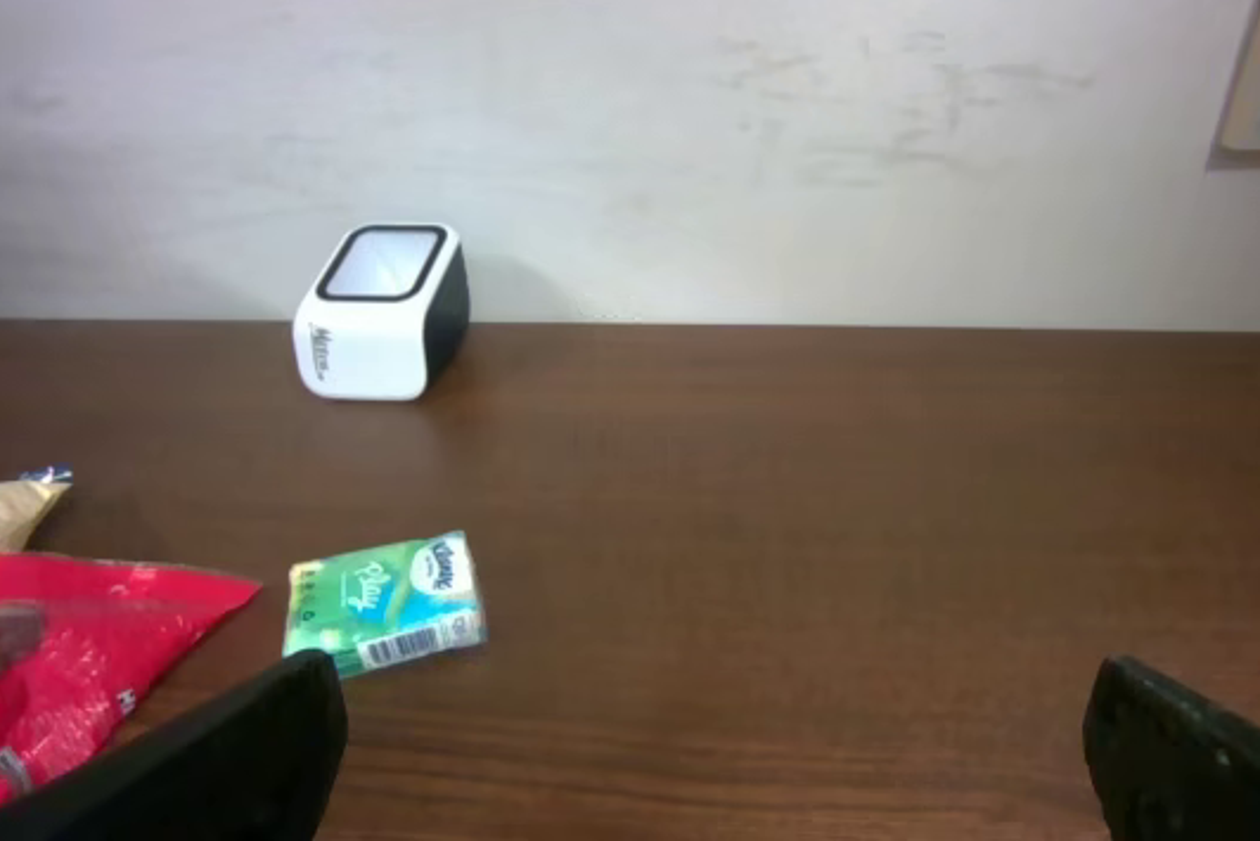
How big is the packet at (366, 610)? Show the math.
Actual size ≈ 7.4 cm
Endpoints: (286, 628), (474, 587)
Size in the image = √((474 − 286)² + (628 − 587)²) = 192 px
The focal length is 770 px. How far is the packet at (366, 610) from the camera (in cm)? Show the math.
Distance = focal length × actual size / size in the image = 770 × 7.4 / 192 = 29.7 cm
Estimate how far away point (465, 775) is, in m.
0.272
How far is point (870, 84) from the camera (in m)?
0.544
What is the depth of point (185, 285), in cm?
64.4
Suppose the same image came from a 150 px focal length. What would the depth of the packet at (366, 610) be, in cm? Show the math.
Distance = focal length × actual size / size in the image = 150 × 7.4 / 192 = 5.8 cm
